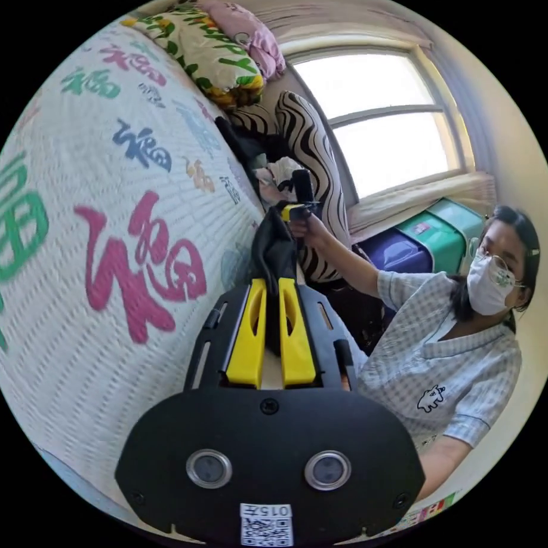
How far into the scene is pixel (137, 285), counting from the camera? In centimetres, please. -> Approx. 10.2 centimetres
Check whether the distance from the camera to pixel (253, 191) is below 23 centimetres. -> No
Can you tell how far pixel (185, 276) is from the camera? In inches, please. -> Approx. 6.0 inches
